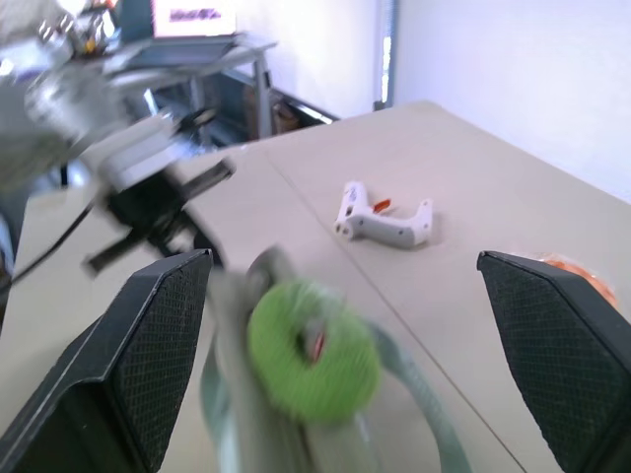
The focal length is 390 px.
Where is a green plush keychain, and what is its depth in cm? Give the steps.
Location: (314, 355)
Opposite edges: (260, 301), (359, 408)
Apparent span = √((359 − 260)² + (408 − 301)²) = 146 px
Physical span ≈ 7.4 cm
Distance from the camera = focal length × physical span ÷ apparent span = 390 × 7.4 ÷ 146 = 19.8 cm
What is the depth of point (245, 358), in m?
0.210
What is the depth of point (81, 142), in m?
0.263
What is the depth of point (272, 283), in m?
0.248
